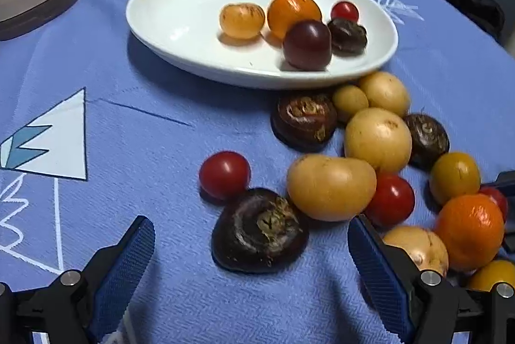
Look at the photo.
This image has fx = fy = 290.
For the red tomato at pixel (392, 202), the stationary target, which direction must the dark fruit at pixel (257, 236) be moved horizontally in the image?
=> right
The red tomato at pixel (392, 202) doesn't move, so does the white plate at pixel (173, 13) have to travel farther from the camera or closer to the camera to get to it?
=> closer
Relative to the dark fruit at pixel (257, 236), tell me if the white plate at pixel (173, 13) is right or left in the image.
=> left
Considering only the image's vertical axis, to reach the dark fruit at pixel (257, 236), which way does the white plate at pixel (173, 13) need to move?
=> down
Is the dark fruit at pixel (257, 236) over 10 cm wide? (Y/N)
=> N
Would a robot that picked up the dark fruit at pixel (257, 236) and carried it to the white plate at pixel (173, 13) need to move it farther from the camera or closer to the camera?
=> farther
